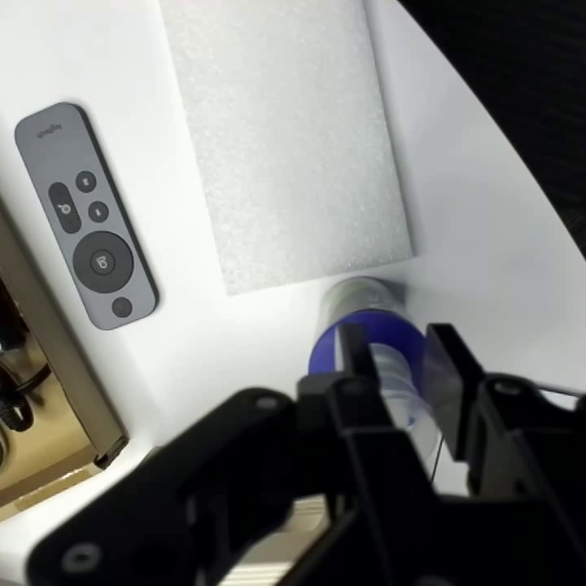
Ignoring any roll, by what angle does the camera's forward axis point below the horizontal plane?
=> roughly 81°
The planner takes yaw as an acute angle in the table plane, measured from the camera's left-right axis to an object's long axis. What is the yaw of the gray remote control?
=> roughly 69°
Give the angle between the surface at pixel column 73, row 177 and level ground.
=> roughly 1°
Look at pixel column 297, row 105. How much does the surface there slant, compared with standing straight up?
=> roughly 89°
